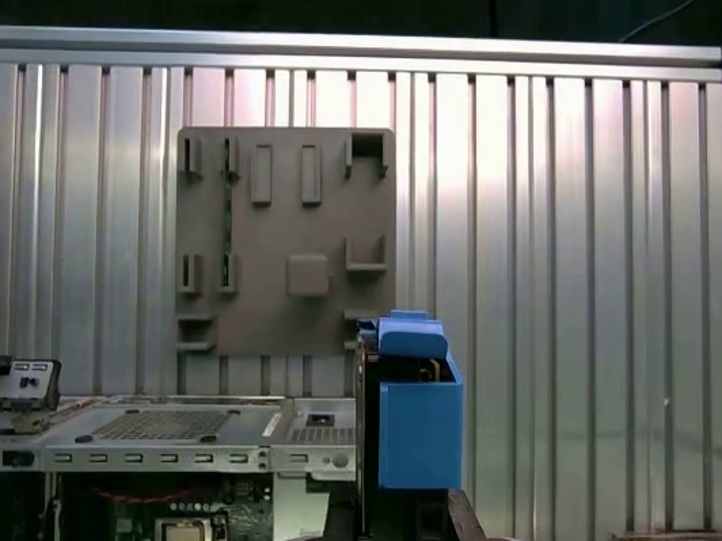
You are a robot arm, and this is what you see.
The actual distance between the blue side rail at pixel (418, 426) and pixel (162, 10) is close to 149.9 cm.
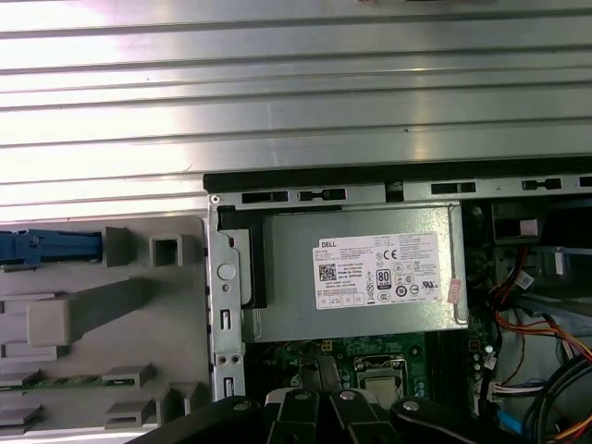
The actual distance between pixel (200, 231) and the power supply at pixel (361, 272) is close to 20.6 cm.
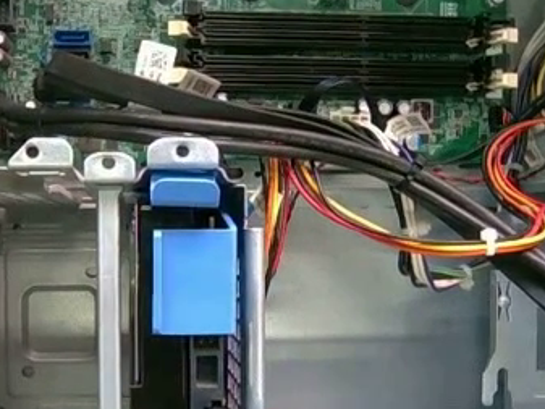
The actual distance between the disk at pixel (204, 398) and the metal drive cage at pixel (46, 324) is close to 16.1 cm.
